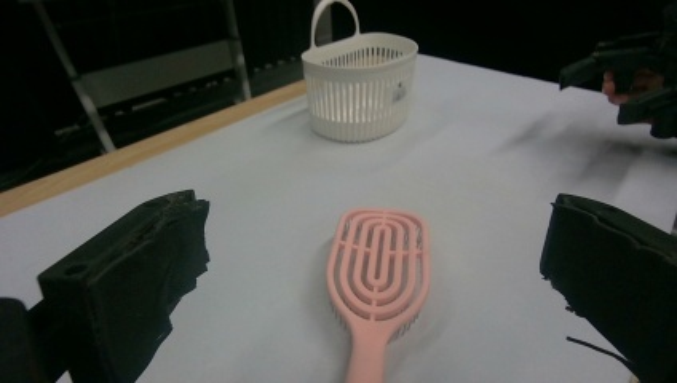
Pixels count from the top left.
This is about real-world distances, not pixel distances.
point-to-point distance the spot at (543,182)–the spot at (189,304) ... 37.2 centimetres
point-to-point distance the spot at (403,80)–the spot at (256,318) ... 32.5 centimetres
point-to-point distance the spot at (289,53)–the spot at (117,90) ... 99.2 centimetres
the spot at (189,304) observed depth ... 27.0 centimetres
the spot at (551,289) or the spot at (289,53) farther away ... the spot at (289,53)
